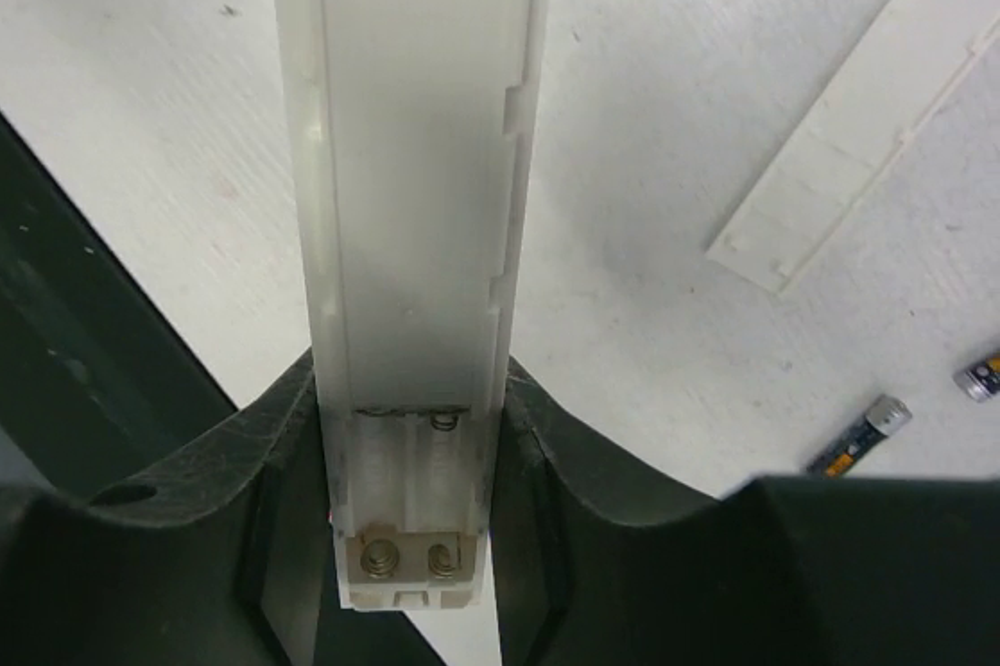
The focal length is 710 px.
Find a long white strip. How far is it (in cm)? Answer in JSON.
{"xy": [938, 24], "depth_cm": 19.1}
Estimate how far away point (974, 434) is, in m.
0.229
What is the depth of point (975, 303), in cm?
21.4
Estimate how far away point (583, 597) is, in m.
0.061
